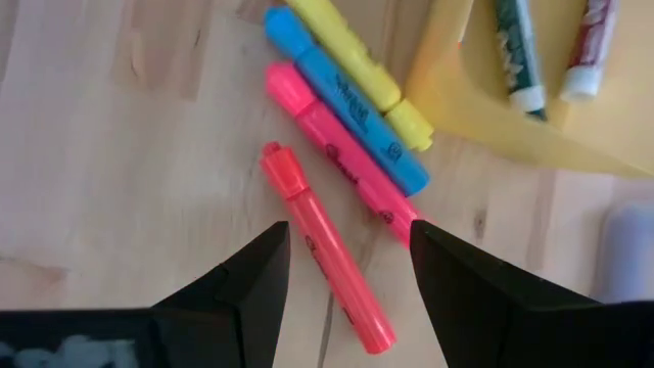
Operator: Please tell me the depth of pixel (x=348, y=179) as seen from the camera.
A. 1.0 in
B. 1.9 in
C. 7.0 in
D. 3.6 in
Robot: C. 7.0 in
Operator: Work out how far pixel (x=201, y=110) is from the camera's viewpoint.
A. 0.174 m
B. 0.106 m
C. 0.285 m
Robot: A. 0.174 m
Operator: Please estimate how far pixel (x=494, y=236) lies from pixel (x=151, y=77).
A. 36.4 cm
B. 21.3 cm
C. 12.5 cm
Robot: B. 21.3 cm
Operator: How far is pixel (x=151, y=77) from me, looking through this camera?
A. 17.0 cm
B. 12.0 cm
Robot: A. 17.0 cm
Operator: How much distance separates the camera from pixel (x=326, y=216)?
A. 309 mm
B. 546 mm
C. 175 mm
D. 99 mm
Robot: C. 175 mm
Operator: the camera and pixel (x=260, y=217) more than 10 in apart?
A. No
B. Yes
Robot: A. No
